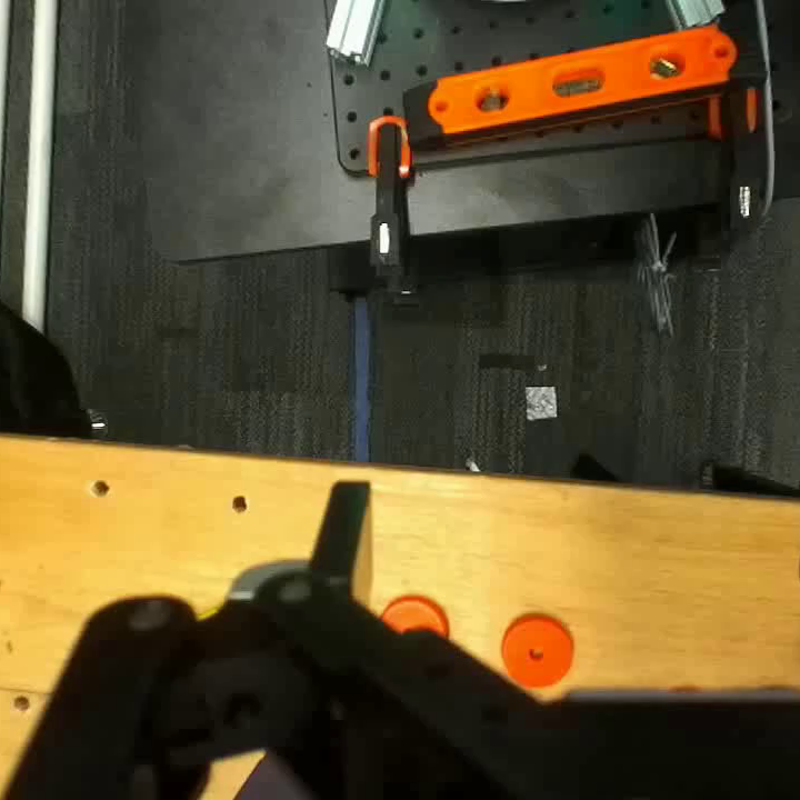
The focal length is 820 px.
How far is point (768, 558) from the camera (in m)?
0.42
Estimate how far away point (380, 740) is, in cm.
9.3
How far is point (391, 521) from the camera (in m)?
0.43
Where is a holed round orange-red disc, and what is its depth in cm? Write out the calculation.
Location: (538, 642)
Opposite edges: (501, 650), (572, 650)
Size in the image = 572 − 501 = 71 px
Actual size ≈ 3.7 cm
Distance from the camera = focal length × actual size / size in the image = 820 × 3.7 / 71 = 42.7 cm
